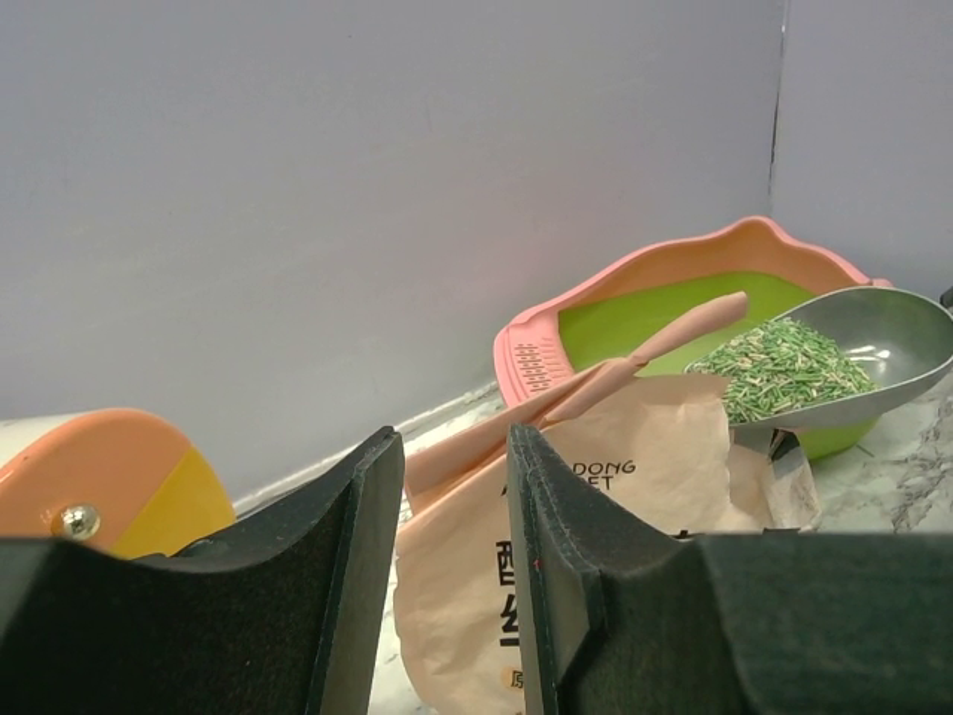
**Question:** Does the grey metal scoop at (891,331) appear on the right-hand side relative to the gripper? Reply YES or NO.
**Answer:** YES

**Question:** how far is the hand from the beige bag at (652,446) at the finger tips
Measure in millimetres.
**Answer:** 154 millimetres

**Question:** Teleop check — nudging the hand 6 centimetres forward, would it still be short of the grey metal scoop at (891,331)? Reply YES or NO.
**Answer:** YES

